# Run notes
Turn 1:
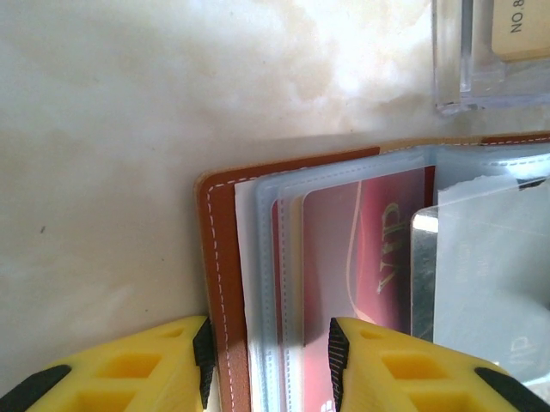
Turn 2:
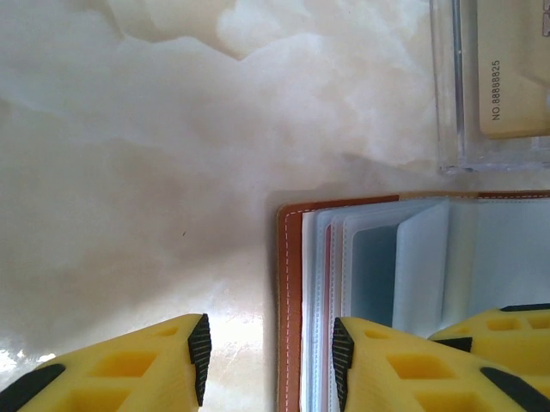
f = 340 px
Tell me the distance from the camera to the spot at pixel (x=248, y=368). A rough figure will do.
13 cm

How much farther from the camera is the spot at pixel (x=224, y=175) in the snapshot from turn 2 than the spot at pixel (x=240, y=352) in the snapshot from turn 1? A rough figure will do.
2 cm

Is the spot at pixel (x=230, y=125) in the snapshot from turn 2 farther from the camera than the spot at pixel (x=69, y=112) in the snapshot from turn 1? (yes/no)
yes

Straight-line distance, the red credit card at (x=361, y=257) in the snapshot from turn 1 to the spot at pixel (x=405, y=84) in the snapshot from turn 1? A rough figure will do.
6 cm

